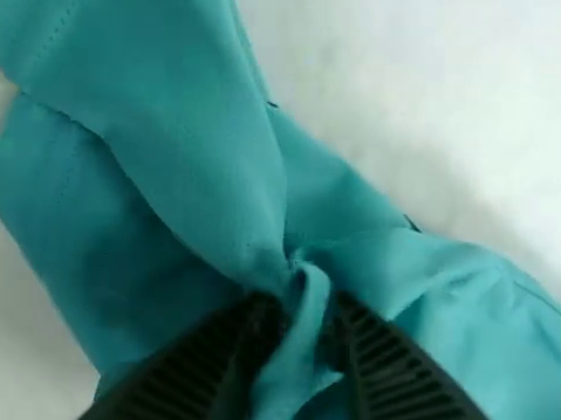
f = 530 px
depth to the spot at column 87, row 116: 14.1 centimeters
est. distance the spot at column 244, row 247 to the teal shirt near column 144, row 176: 3.2 centimeters
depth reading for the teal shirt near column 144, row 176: 13.8 centimeters
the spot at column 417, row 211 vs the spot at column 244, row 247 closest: the spot at column 244, row 247
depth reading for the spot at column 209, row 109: 13.1 centimeters
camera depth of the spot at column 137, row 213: 14.8 centimeters
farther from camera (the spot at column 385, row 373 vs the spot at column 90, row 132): the spot at column 90, row 132
